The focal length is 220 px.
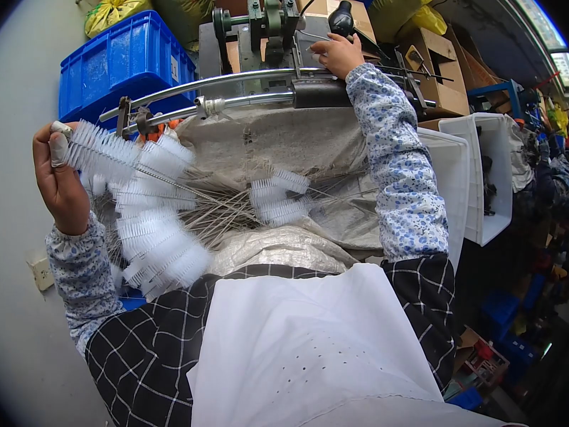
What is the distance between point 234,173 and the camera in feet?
1.412

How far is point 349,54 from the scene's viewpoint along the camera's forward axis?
26.5 cm

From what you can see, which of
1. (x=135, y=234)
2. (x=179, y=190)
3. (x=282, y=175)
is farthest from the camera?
(x=282, y=175)

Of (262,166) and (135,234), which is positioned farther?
(262,166)

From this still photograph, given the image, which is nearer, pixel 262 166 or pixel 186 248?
pixel 186 248

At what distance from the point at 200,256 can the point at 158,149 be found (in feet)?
0.600

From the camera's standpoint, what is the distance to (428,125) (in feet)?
2.635

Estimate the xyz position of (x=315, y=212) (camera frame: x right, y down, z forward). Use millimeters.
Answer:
(69, -2, 484)

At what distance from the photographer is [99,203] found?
20.37 inches

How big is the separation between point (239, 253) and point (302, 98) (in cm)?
28.2

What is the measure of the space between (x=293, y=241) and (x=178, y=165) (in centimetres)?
23.4

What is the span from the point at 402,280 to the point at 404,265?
16 millimetres

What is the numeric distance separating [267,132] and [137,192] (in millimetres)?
271

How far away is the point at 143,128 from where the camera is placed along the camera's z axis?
281mm

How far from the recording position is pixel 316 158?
448 millimetres

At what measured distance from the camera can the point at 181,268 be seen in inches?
11.70

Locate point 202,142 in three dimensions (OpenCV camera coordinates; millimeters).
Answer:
(-167, -147, 410)

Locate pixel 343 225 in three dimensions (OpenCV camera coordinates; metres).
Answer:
(0.129, 0.026, 0.464)

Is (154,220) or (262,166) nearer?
(154,220)

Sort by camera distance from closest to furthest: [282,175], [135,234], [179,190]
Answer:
1. [135,234]
2. [179,190]
3. [282,175]

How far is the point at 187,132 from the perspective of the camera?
39.1 centimetres

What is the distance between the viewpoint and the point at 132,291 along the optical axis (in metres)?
0.641

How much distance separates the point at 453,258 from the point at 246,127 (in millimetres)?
932
